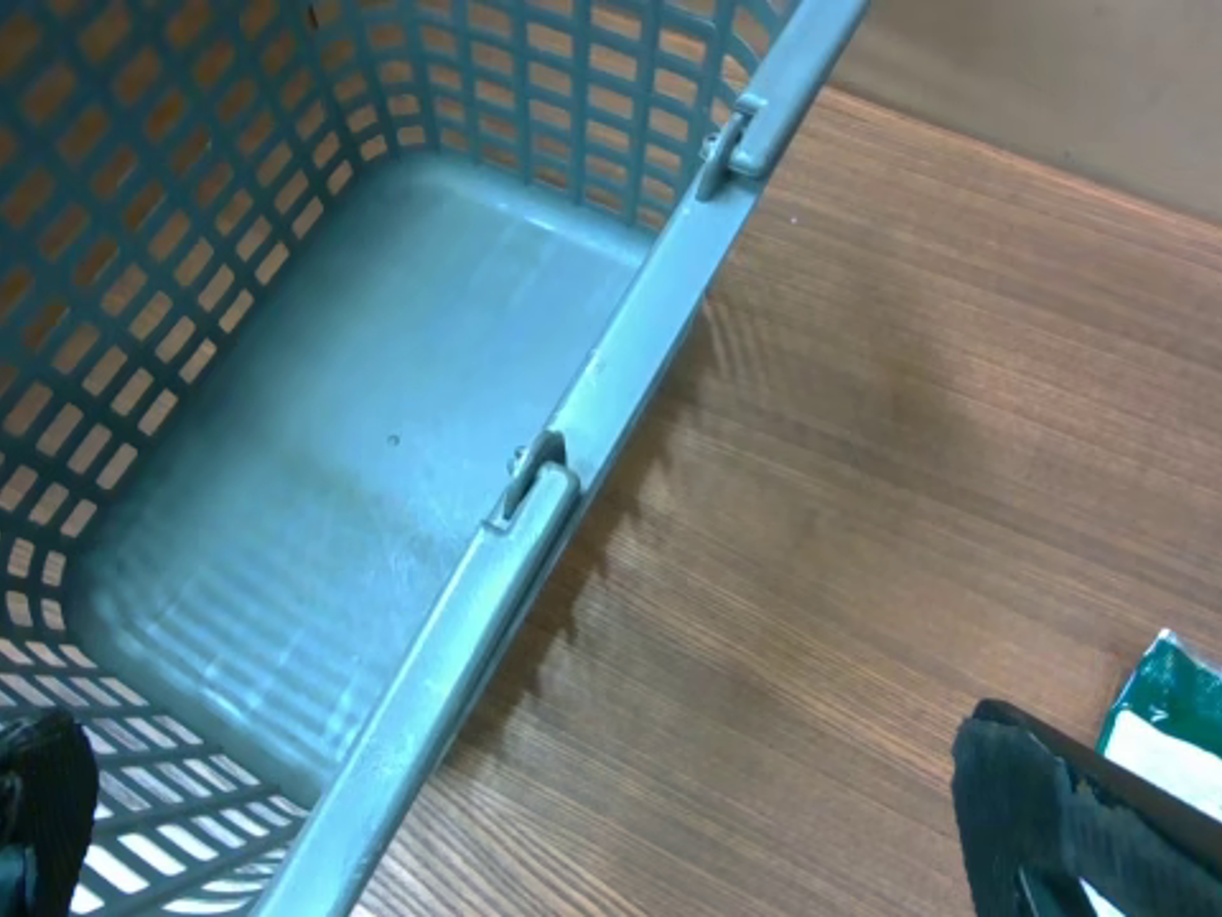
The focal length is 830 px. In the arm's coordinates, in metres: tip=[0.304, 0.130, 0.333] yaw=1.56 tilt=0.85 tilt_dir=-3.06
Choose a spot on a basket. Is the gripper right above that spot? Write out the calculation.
Basket: at (210, 281)
Where the gripper would land: (594, 788)
Offset right in the image ≈ -0.200 m
Offset up in the image ≈ 0.253 m
Image right, in the arm's axes = (cos(yaw), sin(yaw)) = (cos(1.56), sin(1.56)) = (0.011, 1.000)
Image up, in the arm's axes = (-sin(yaw), cos(yaw)) = (-1.000, 0.011)
Move = offset right × image right + offset up × image up = -0.200 × (0.011, 1.000) + 0.253 × (-1.000, 0.011) = (-0.255, -0.197) m
New position = tip + move = (0.304, 0.130) + (-0.255, -0.197) = (0.049, -0.067) m
Distance to move = √((-0.255)² + (-0.197)²) = 0.322 m
Lined up (within 0.02 m)? 0.322 ≥ 0.02, so no
